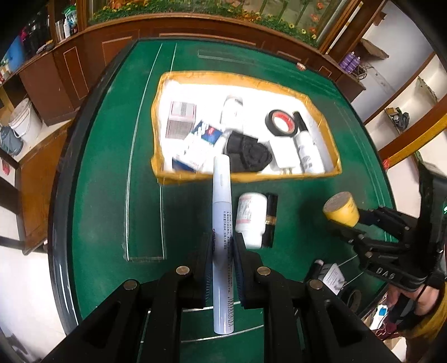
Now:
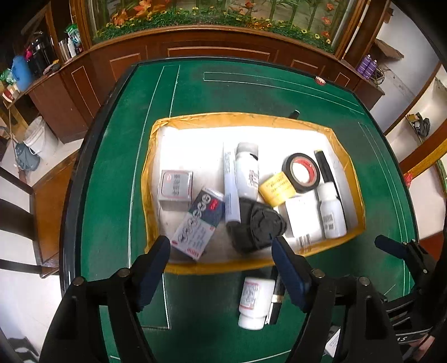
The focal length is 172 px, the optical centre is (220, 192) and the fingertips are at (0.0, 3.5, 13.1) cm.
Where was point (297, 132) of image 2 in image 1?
[277, 95]
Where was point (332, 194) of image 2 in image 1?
[308, 140]
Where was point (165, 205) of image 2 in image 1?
[170, 130]
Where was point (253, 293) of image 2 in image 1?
[249, 206]
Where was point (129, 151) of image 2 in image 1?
[131, 102]
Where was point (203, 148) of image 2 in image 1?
[200, 99]
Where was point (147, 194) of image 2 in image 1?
[156, 118]
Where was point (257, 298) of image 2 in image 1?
[252, 211]
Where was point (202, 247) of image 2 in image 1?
[202, 161]
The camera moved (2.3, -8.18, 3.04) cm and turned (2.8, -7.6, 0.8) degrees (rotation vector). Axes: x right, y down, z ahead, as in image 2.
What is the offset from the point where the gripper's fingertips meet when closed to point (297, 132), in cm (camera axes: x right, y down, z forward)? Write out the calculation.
Match in image 1: (277, 95)
Lens distortion: too large to triangulate
Depth ≈ 25.5 cm
Right of the camera ≈ 12.9 cm
Down from the camera ≈ -10.0 cm
Offset = (right, down, depth) - fingertips = (12.9, -10.0, 25.5) - (0.0, 3.5, 13.1) = (12.9, -13.5, 12.4) cm
Between the fingers? no
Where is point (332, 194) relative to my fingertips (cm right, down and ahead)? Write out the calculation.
Match in image 1: (308, 140)
Lens distortion: too large to triangulate
Depth ≈ 20.8 cm
Right of the camera ≈ 16.0 cm
Down from the camera ≈ 0.3 cm
Offset = (right, down, depth) - fingertips = (16.0, 0.3, 20.8) - (0.0, 3.5, 13.1) = (16.0, -3.2, 7.7) cm
Between the fingers? no
